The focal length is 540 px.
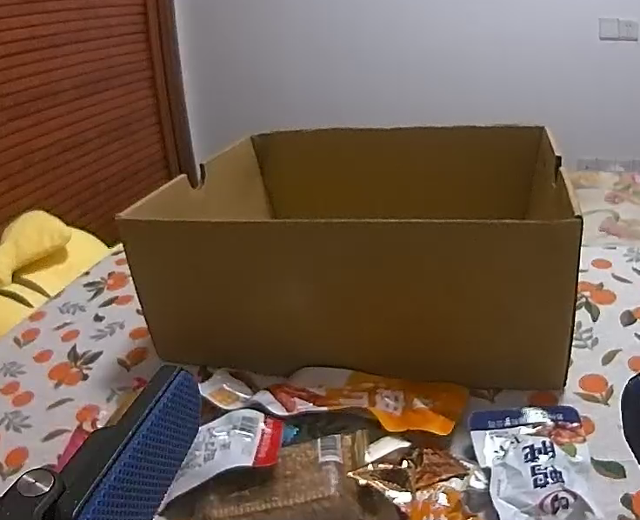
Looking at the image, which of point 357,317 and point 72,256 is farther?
point 72,256

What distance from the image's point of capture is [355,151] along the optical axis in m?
0.530

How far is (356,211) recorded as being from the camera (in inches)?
21.83

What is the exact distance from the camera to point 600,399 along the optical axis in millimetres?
302

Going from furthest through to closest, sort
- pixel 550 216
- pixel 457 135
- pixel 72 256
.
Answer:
pixel 72 256 → pixel 457 135 → pixel 550 216

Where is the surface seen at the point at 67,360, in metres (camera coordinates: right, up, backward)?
(-0.224, -0.090, -0.430)

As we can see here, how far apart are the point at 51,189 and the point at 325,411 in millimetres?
957

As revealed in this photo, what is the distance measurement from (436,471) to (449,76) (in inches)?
81.98

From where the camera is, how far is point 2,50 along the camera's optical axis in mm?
854

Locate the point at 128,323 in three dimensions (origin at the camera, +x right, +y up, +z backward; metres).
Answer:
(-0.180, -0.061, -0.476)

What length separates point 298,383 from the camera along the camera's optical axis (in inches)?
13.88

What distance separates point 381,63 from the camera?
7.025 feet

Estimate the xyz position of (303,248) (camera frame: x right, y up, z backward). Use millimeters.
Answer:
(-10, 7, -321)

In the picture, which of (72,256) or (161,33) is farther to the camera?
(161,33)

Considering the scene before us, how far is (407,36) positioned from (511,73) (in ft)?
1.517

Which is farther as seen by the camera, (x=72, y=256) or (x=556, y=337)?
(x=72, y=256)

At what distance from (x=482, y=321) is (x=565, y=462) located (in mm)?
100

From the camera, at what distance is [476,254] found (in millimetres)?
290

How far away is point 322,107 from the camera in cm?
230.1

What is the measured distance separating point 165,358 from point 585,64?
2095mm

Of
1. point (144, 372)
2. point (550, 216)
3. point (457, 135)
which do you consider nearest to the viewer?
point (550, 216)

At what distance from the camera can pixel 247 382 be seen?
1.237 feet

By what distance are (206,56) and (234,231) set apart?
2.269 metres
